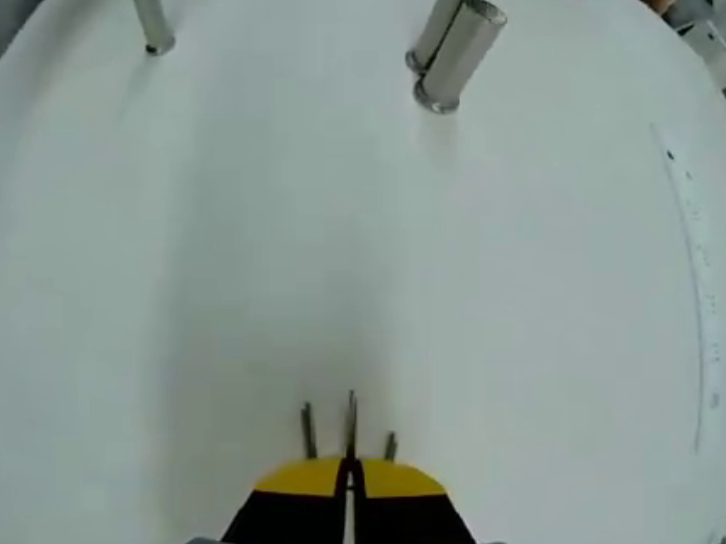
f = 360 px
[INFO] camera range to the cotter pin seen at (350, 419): 129 millimeters
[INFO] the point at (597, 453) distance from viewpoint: 147 millimeters
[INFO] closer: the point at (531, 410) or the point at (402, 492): the point at (402, 492)
